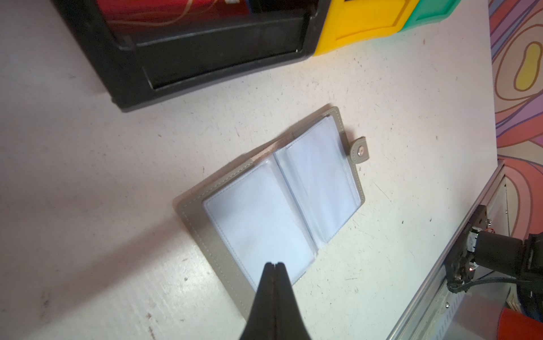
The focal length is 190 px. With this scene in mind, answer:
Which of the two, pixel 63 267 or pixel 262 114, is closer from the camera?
pixel 63 267

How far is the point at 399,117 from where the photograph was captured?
24.4 cm

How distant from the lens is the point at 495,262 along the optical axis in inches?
13.10

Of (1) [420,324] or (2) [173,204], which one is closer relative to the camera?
(2) [173,204]

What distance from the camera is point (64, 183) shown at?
0.310ft

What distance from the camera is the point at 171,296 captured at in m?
0.122

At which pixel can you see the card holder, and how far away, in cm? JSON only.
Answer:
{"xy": [282, 200], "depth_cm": 14.9}

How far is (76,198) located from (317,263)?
181 millimetres

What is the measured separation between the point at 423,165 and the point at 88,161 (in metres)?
0.371

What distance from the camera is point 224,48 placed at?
0.296 feet

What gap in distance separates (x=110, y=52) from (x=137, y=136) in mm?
51

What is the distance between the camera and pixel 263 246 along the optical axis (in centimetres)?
14.4

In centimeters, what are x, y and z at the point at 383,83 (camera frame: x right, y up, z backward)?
(13.4, 9.7, -22.3)

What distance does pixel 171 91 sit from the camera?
8.8 cm

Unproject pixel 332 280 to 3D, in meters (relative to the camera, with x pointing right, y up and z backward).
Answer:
(0.063, -0.106, -0.195)

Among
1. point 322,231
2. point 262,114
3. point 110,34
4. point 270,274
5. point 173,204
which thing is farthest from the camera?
point 322,231

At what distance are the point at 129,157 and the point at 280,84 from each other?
0.374 ft

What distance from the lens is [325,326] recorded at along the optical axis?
7.58 inches
